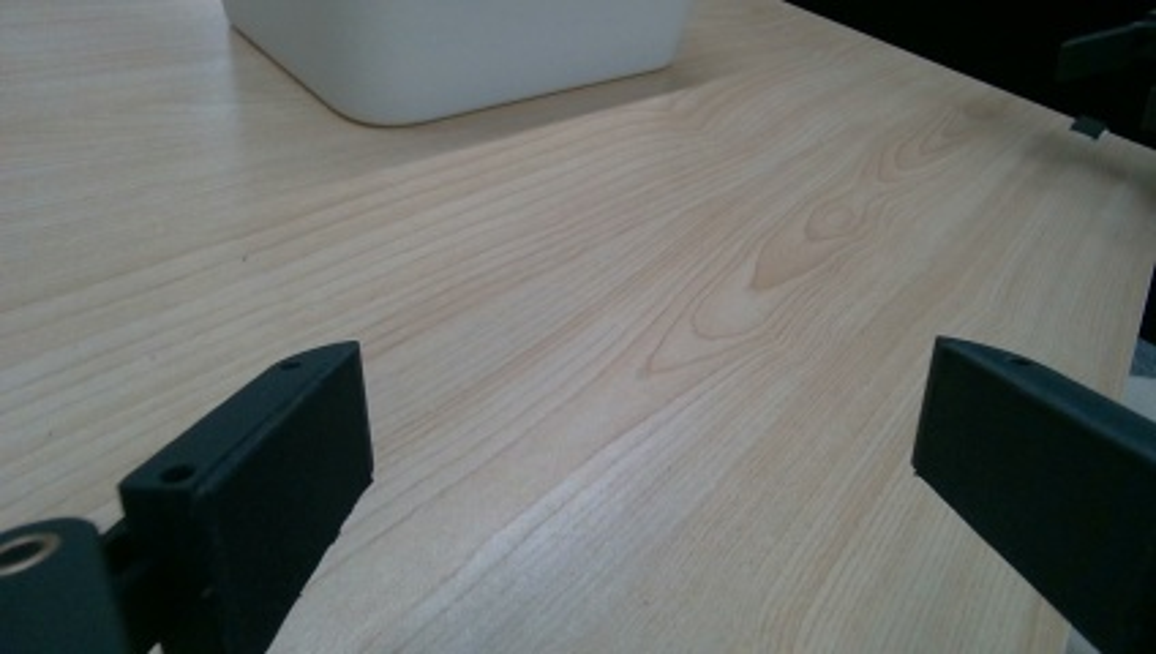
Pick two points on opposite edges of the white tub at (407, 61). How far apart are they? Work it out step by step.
Real size ≈ 23.2 cm
Opposite edges: (276, 62), (669, 62)
Size in the image = 669 − 276 = 393 px
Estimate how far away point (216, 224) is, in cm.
20.6
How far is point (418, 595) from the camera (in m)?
0.131
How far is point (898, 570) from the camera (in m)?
0.157
